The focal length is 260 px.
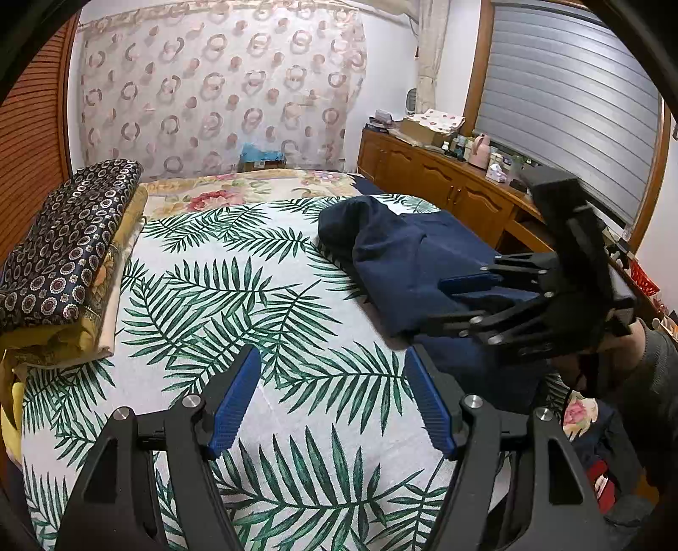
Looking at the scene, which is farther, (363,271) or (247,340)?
(363,271)

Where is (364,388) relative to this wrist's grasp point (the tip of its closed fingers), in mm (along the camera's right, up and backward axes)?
(23, -40, -49)

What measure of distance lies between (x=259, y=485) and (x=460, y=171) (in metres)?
1.588

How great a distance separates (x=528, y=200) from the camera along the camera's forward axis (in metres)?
1.076

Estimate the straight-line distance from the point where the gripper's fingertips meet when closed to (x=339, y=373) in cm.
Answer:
6.4

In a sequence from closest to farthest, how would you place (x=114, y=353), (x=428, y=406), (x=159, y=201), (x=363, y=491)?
(x=428, y=406) → (x=363, y=491) → (x=114, y=353) → (x=159, y=201)

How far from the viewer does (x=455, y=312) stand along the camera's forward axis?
0.691 ft

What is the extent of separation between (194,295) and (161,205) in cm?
97.7

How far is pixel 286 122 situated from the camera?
1.685 metres

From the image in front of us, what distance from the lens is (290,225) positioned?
33.9cm

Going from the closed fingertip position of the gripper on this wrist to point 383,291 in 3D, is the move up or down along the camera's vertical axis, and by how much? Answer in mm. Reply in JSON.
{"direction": "up", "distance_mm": 30}

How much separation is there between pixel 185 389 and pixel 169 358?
0.031m

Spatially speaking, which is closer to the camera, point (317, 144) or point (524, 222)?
point (524, 222)

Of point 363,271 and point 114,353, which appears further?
point 363,271

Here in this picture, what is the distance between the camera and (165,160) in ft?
4.806

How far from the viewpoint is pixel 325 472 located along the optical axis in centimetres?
12.8

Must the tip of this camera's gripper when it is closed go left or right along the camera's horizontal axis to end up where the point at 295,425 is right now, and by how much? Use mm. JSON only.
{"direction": "left", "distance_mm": 24}

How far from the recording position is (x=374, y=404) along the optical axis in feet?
0.556

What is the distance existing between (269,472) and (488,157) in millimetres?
1841

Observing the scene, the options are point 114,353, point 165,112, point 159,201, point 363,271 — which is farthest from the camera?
point 165,112

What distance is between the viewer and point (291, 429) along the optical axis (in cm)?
14.8

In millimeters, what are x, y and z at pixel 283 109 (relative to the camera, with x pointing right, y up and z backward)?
(-371, 1313, -1612)

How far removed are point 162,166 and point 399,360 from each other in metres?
2.060

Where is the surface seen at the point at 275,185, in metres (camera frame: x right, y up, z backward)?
(-0.273, 0.475, -1.167)

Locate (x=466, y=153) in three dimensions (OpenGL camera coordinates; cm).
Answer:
(91.4, 90.1, -145.6)

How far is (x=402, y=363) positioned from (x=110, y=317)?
0.258m

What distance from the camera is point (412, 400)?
0.175 metres
